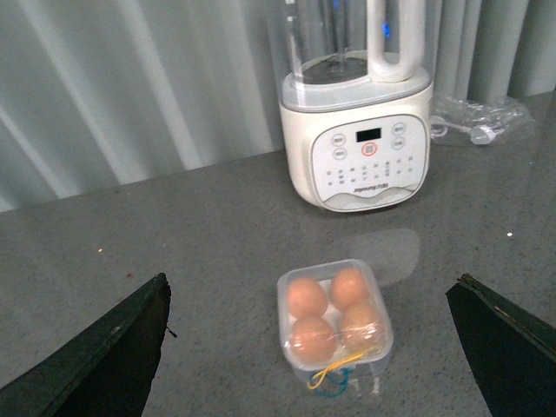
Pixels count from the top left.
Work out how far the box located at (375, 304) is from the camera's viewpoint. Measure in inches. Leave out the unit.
12.2
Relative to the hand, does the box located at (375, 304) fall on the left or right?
right
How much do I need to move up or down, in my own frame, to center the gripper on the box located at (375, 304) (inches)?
down: 6.1
